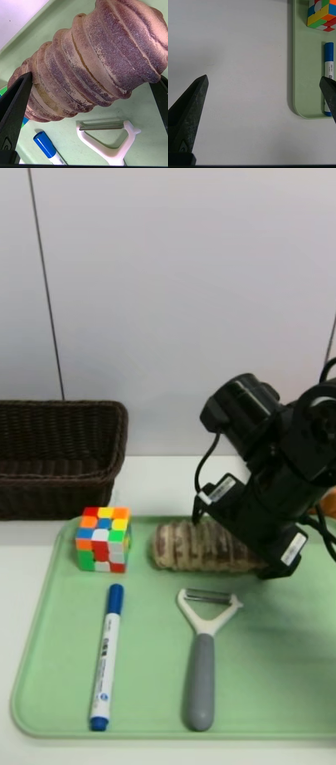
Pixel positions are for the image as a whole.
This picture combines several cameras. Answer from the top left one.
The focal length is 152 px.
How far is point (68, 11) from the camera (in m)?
0.12
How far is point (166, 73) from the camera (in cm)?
11.7
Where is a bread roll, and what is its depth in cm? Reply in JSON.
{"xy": [94, 58], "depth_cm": 8.2}
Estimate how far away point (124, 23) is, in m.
0.07
